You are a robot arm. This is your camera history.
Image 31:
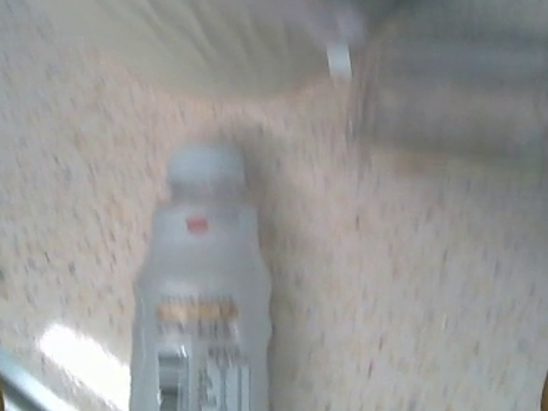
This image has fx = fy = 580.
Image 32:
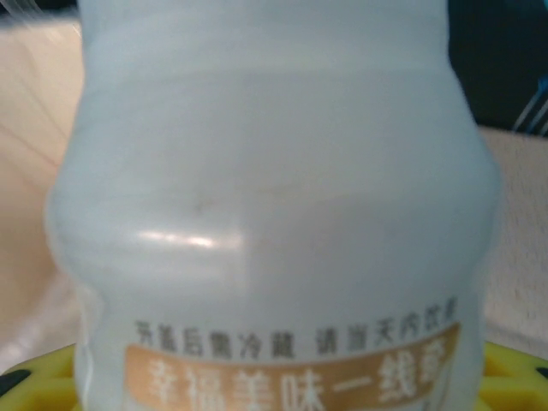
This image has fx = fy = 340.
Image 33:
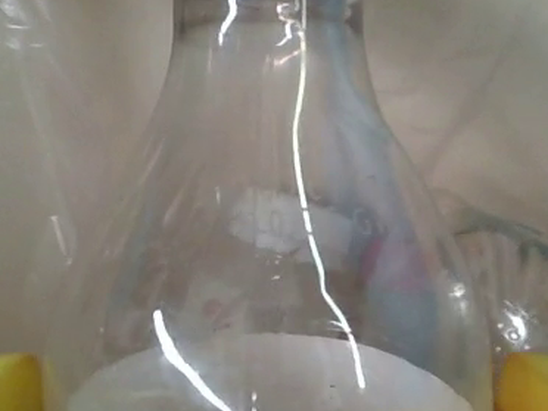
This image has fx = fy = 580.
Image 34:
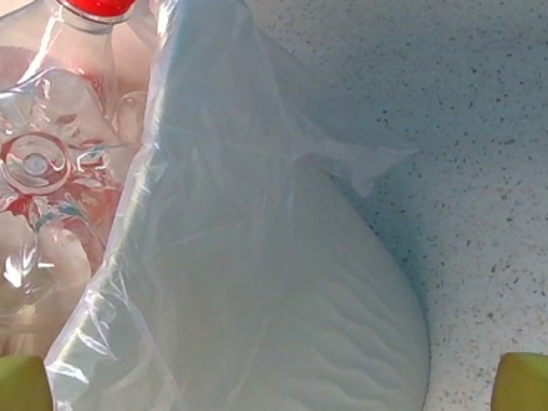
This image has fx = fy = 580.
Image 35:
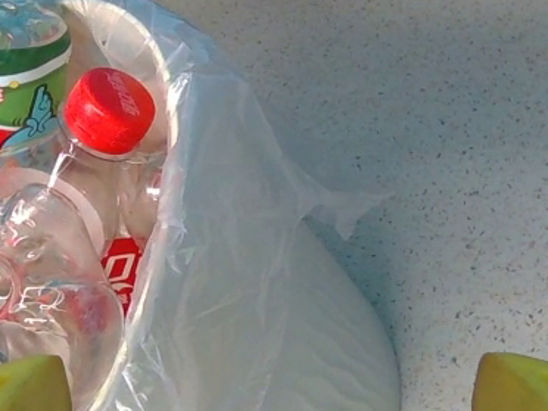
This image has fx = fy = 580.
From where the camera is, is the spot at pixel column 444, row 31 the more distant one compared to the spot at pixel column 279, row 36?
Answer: Nope.
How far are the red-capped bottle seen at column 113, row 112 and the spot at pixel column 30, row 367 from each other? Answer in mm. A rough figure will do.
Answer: 129
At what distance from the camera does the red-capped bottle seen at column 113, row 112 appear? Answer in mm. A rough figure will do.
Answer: 199
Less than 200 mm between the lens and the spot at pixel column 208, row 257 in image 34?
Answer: Yep.
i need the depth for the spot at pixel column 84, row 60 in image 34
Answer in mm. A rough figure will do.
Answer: 198
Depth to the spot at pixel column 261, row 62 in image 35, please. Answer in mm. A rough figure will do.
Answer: 630
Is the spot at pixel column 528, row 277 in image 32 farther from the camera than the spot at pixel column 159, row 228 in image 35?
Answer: Yep.
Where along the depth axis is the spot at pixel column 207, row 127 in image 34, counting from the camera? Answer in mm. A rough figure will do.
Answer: 151
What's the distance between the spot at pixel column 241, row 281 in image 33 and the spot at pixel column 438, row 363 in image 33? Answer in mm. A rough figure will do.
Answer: 28
